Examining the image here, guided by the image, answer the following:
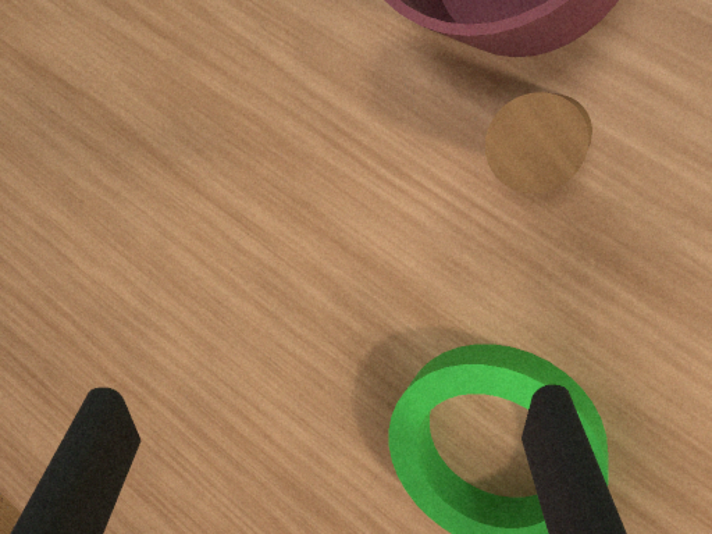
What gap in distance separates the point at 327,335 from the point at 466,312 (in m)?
0.086

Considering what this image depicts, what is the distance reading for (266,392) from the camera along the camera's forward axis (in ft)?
1.127

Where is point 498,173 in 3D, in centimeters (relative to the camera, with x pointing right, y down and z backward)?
(5.2, -3.4, -19.2)

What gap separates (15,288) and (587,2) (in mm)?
451

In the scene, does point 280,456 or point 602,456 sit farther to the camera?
point 280,456

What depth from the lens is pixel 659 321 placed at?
0.232 metres

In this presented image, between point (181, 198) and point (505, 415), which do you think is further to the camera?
point (181, 198)

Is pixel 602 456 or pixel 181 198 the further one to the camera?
pixel 181 198

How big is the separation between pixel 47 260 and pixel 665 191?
16.08 inches

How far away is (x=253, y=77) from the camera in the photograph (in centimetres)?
28.2

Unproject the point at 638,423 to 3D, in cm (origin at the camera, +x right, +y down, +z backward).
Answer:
(13.5, 7.4, -24.8)

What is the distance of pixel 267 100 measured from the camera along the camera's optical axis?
0.283 m

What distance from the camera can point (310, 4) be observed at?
258mm

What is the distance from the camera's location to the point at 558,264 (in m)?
0.243

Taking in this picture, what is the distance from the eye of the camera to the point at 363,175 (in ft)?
0.892

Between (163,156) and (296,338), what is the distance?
0.140 m

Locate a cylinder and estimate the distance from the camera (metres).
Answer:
[538,142], 0.183 metres

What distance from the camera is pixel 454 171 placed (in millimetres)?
252
